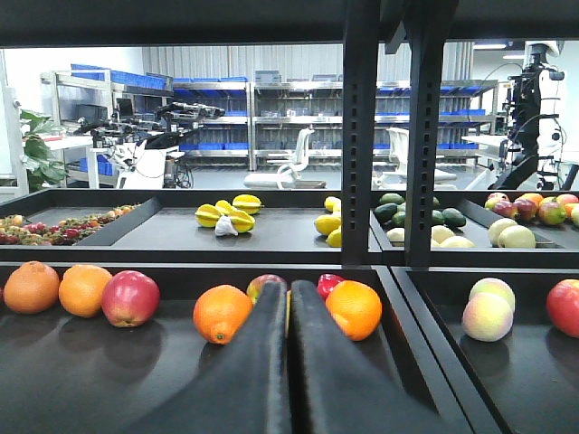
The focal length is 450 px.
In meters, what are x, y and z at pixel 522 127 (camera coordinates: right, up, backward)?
(1.155, 0.368, -2.289)

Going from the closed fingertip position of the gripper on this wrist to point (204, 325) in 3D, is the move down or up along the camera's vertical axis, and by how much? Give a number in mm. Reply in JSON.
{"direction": "down", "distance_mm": 158}

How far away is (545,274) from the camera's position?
82.8 centimetres

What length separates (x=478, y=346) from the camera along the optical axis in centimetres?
69.5

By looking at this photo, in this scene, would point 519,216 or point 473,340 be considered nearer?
point 473,340

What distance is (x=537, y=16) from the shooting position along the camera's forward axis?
98.6 centimetres

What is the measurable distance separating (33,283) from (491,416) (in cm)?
74.1

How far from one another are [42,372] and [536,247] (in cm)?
103.6

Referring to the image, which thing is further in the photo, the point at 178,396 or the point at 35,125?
the point at 35,125

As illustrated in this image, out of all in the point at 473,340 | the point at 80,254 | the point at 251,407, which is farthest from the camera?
the point at 80,254

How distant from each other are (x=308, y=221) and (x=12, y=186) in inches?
40.16

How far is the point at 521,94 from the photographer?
231.9cm

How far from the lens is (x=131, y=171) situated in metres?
3.321

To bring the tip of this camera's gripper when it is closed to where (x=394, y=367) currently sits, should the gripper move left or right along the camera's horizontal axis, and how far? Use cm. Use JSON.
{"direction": "right", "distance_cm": 14.4}

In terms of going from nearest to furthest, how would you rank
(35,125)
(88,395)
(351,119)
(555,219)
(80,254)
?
(88,395) < (351,119) < (80,254) < (555,219) < (35,125)

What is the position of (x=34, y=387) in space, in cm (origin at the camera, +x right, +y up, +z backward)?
(-34.2, -24.8, -59.9)

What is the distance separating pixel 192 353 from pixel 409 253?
436 millimetres

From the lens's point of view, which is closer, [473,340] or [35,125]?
[473,340]

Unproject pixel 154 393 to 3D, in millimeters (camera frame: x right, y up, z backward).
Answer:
(-179, -251, -586)

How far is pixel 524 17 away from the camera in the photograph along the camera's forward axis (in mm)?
986

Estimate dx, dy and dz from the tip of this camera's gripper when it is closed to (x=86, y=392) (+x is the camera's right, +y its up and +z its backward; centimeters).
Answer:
(-26.8, -22.0, -46.8)

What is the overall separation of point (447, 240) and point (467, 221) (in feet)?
1.626

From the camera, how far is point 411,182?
2.721 ft

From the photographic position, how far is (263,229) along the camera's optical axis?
1.346m

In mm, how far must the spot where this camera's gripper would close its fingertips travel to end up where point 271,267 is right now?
740

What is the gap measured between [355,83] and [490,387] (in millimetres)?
523

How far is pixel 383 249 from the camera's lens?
949 millimetres
